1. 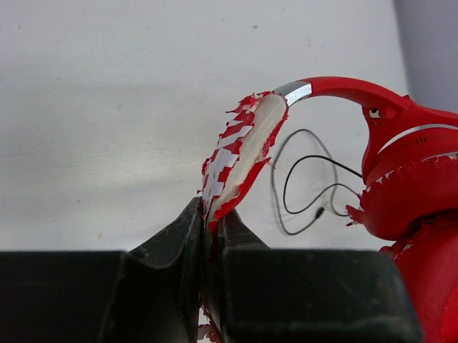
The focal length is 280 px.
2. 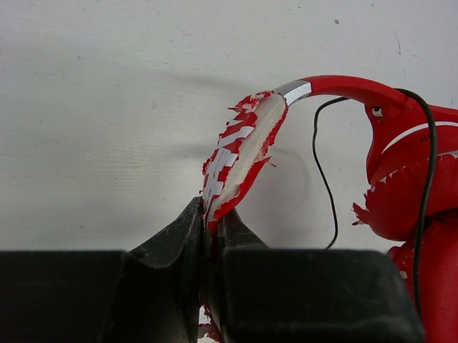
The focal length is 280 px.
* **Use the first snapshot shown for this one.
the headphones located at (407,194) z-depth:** 143 millimetres
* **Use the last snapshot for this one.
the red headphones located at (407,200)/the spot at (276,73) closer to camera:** The red headphones located at (407,200)
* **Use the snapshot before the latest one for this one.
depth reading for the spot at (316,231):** 455 millimetres
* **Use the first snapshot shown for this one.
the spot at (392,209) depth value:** 150 millimetres
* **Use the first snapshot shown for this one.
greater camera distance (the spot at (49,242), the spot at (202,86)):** The spot at (202,86)
